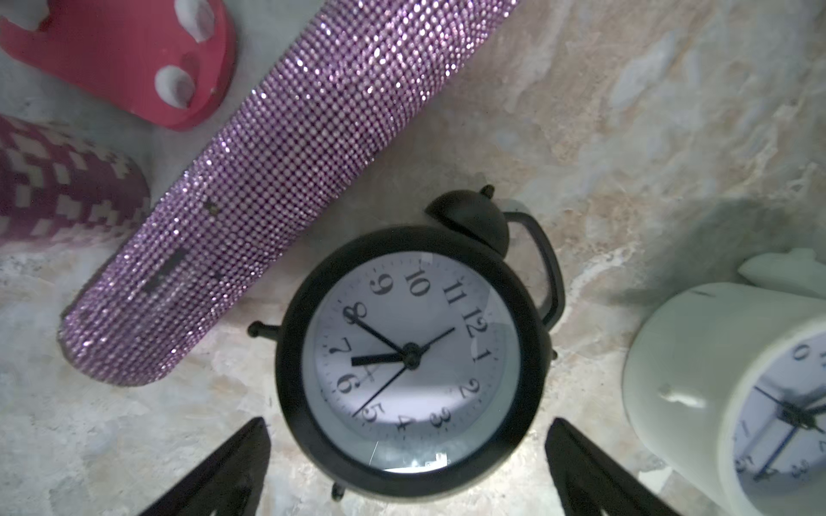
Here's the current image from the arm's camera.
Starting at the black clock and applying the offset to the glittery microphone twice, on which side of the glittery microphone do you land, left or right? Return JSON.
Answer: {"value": "left"}
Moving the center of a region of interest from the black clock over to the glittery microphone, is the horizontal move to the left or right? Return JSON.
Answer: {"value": "left"}
